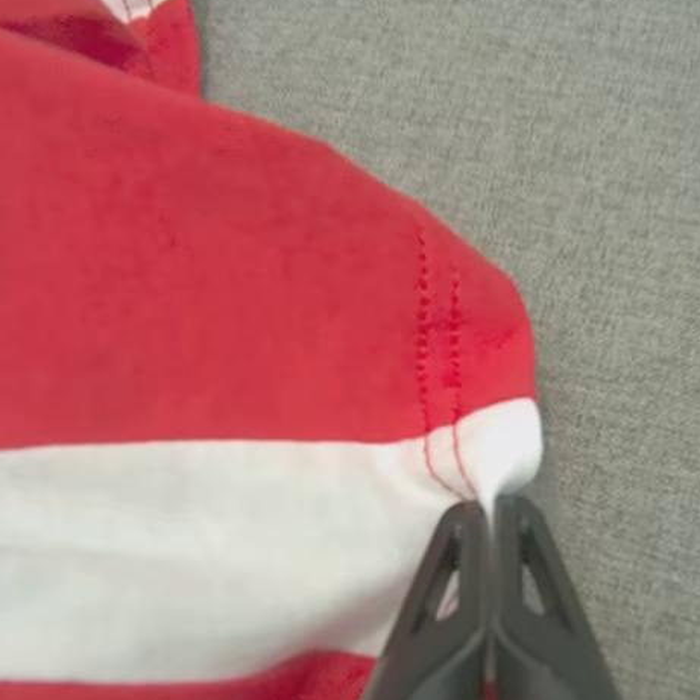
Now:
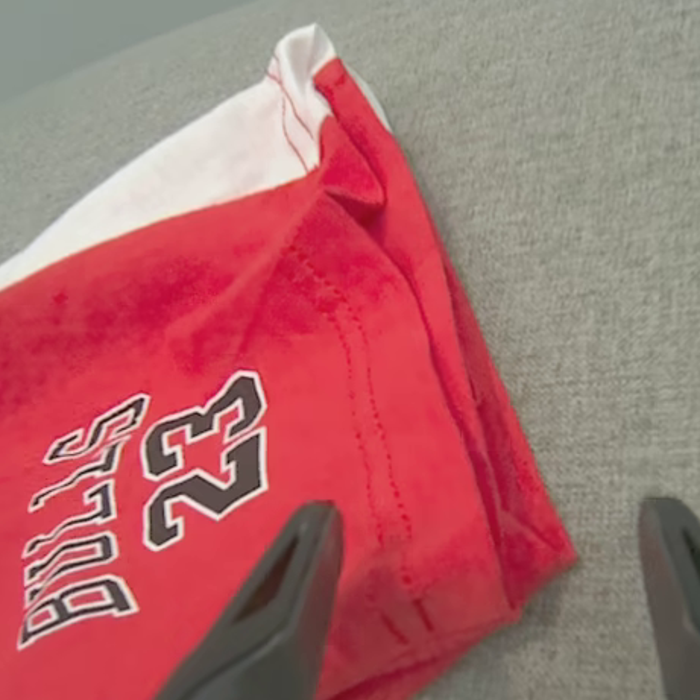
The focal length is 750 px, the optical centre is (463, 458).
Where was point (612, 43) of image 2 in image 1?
out of view
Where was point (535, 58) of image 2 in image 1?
out of view
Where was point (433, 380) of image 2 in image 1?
moved
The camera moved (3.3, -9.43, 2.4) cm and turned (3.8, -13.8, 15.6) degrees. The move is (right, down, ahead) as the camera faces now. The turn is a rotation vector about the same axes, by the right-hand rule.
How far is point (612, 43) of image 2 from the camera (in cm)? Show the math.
Same point in image 1: out of view, so can't triangulate
Depth by eye ≈ 15.6 cm
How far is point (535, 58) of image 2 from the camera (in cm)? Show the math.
Same point in image 1: out of view, so can't triangulate
Depth by eye ≈ 16.3 cm
